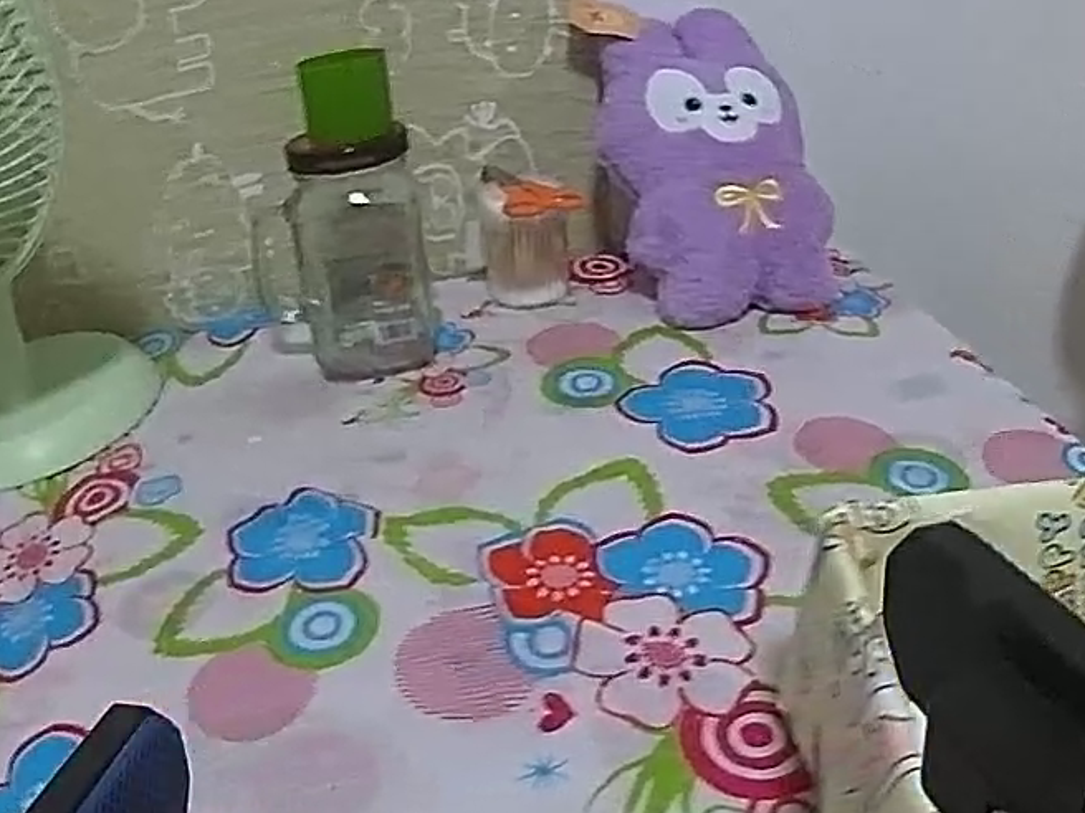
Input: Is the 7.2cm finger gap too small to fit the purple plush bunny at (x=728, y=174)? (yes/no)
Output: Yes.
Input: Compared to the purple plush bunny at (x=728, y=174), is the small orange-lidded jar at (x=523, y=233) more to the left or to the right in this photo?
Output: Left.
